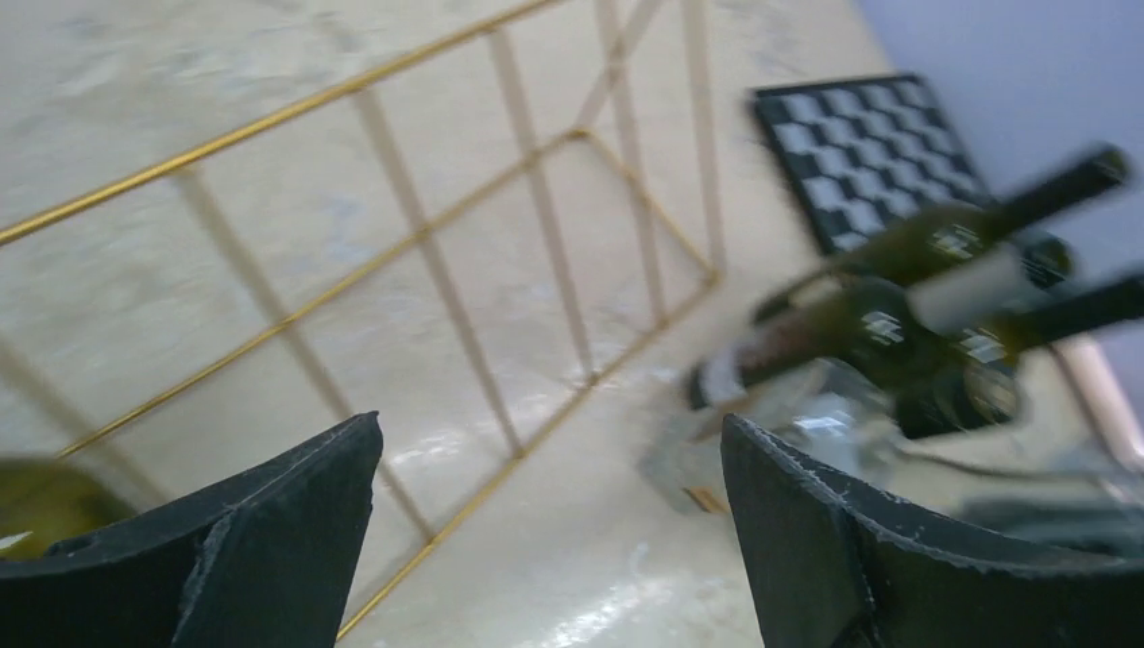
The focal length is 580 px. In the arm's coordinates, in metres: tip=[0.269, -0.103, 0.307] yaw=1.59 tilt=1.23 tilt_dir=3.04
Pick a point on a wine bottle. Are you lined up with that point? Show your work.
Wine bottle: pixel (876, 327)
Going straight down, the gripper lands at: (434, 507)
Offset right in the picture ≈ 0.223 m
Offset up in the picture ≈ 0.092 m
Picture right, in the arm's axes = (cos(yaw), sin(yaw)) = (cos(1.59), sin(1.59)) = (-0.019, 1.000)
Picture up, in the arm's axes = (-sin(yaw), cos(yaw)) = (-1.000, -0.019)
Move = offset right · picture right + offset up · picture up = 0.223 · (-0.019, 1.000) + 0.092 · (-1.000, -0.019) = (-0.096, 0.221) m
New position = tip + move = (0.269, -0.103) + (-0.096, 0.221) = (0.173, 0.118) m
Length of the move = √((-0.096)² + 0.221²) = 0.241 m
Lined up (within 0.02 m)? 0.241 ≥ 0.02, so no
